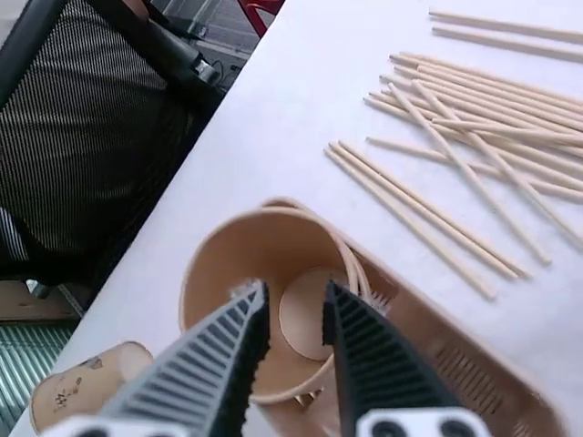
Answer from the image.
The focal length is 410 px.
Which is closer: the spot at [342, 125], the spot at [45, 100]?

spot at [342, 125]

Which is closer: the spot at [154, 100], the spot at [284, 24]?

spot at [284, 24]

Which is closer: the spot at [178, 386], the spot at [328, 96]?

spot at [178, 386]

